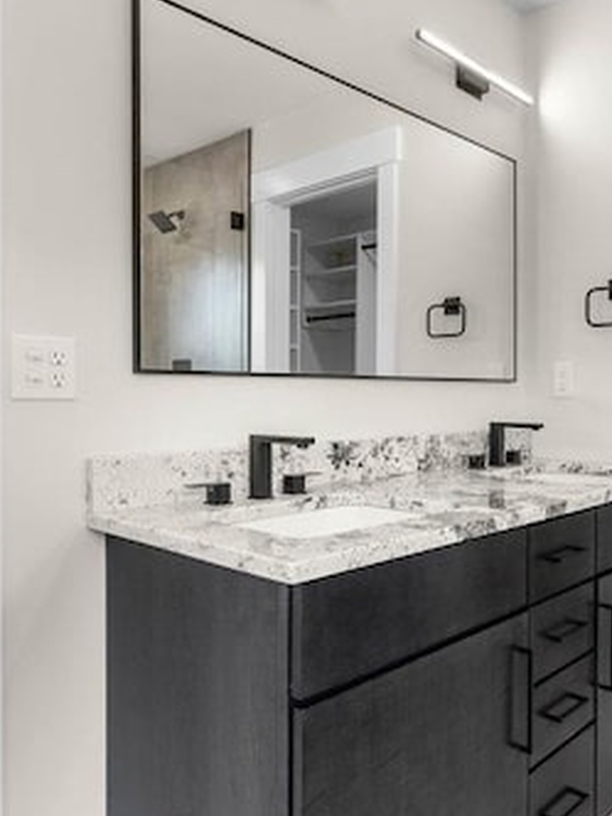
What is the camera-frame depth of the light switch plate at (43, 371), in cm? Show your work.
Opposite edges: (10, 365), (77, 365)
Actual size across the view: about 12.5 cm
Apparent size = 77 - 10 = 67 px
Focal length: about 740 px
Depth = focal length * actual size / apparent size = 740 * 12.5 / 67 = 138.1 cm
